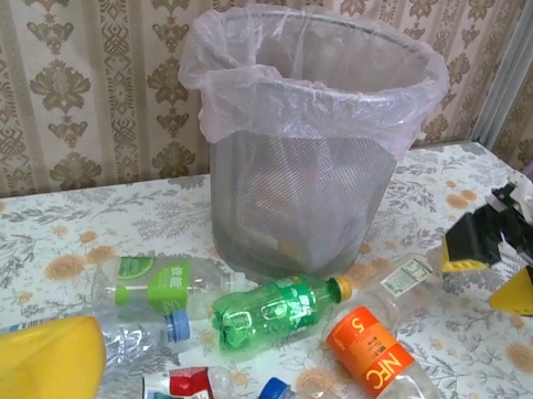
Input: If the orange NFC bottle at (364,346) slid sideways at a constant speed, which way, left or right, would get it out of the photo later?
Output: left
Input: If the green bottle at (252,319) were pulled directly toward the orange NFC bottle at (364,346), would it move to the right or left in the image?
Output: right
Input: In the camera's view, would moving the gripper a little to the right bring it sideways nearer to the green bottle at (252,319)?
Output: no
